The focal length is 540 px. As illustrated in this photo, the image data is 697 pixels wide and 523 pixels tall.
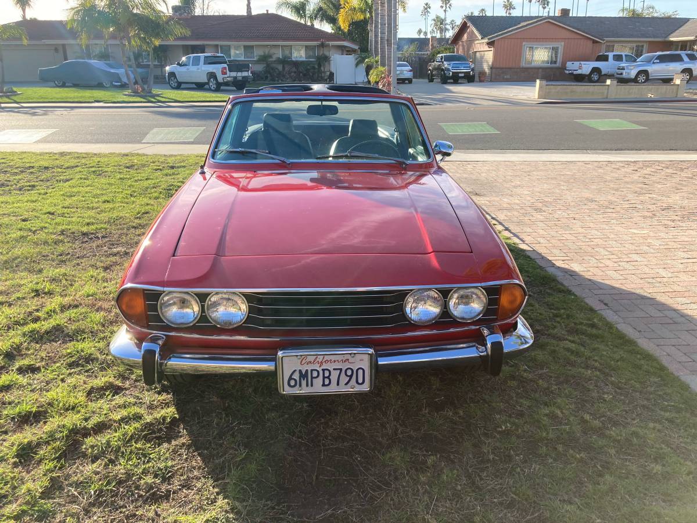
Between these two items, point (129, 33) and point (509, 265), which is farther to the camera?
point (129, 33)

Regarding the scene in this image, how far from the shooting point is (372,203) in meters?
2.98

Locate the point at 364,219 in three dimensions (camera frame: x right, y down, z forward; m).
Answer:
(0.08, -0.21, 2.77)

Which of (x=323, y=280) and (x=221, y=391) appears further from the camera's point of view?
(x=221, y=391)

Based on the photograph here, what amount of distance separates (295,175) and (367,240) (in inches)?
42.0

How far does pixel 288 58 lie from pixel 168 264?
114 ft

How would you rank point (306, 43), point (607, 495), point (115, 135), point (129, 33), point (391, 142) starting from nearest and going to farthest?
point (607, 495) < point (391, 142) < point (115, 135) < point (129, 33) < point (306, 43)

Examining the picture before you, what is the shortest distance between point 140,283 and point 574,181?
24.3 ft

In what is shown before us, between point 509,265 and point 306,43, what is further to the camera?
point 306,43

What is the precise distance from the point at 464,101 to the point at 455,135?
931 centimetres

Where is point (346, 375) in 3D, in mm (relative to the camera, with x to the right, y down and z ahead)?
(-9, 499, 2361)

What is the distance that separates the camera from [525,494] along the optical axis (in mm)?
2264

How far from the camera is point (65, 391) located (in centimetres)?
294

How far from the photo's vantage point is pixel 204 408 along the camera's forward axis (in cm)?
287

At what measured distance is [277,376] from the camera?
2.34 metres

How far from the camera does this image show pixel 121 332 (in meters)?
2.62

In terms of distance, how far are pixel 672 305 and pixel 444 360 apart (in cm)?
257

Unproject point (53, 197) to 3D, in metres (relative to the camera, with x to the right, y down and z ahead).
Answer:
(-3.76, -0.82, 6.88)

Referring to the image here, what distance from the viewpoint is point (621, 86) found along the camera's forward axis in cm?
2233

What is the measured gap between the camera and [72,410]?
2809 millimetres

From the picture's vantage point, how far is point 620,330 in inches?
144

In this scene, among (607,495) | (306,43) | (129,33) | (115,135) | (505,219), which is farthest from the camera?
(306,43)

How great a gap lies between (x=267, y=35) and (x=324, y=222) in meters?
36.4
